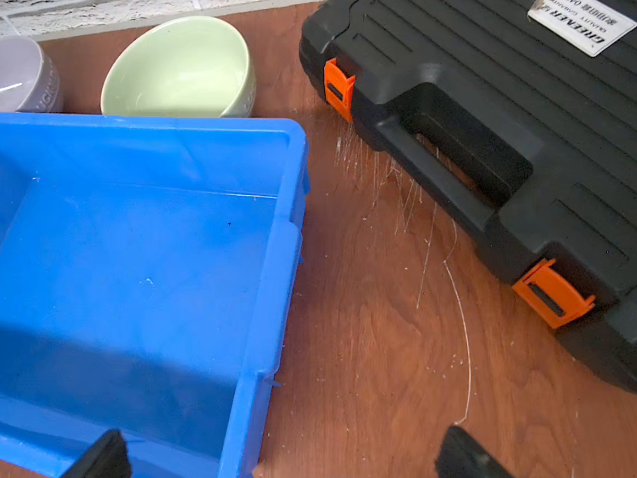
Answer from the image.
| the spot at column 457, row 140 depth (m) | 0.311 |
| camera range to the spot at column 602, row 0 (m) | 0.297 |
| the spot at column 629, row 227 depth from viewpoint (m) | 0.233 |
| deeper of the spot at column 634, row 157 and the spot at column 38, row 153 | spot at column 38, row 153 |
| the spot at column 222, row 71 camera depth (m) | 0.397 |
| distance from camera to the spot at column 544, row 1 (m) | 0.303 |
